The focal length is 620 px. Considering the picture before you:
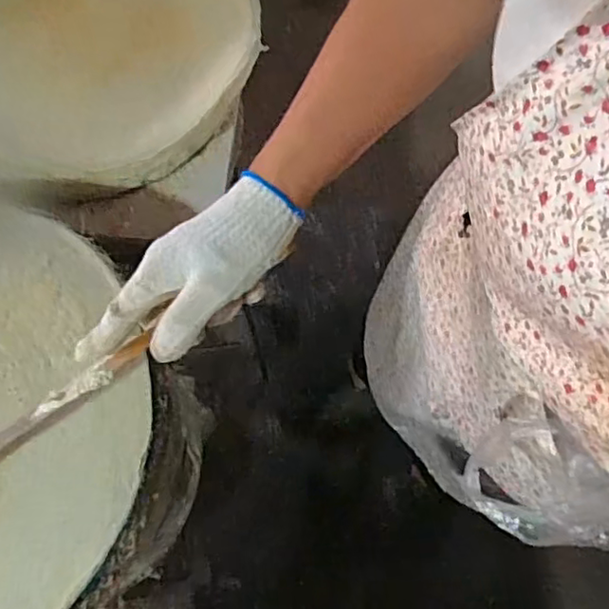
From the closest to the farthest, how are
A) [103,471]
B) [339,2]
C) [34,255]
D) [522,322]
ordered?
[522,322], [103,471], [34,255], [339,2]

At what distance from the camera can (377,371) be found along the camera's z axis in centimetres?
85.0

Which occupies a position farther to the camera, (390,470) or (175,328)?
(390,470)

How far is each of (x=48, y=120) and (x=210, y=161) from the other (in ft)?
0.611

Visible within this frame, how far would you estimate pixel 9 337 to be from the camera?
484mm

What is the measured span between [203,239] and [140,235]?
1.020 feet

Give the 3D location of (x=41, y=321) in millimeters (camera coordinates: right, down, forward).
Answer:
(-213, 13, 491)

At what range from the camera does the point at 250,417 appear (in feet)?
4.338

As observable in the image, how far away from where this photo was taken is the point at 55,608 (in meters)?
0.427

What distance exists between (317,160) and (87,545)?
1.036 feet

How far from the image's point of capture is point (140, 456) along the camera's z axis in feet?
1.532

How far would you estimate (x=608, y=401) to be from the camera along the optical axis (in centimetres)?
29.5

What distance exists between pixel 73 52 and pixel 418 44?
1.603 ft

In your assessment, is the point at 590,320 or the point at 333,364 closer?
the point at 590,320

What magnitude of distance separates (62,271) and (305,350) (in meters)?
0.866

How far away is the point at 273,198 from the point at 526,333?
17.3 cm

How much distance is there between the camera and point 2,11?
0.680m

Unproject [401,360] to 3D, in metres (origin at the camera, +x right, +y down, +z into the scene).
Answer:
(0.109, 0.063, 0.704)

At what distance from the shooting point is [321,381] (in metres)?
1.337

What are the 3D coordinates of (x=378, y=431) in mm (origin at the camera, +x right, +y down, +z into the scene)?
(152, 264, 1314)

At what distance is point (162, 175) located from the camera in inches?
27.01

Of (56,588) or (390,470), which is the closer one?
(56,588)

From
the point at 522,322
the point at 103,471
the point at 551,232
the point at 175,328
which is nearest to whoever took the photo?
the point at 551,232
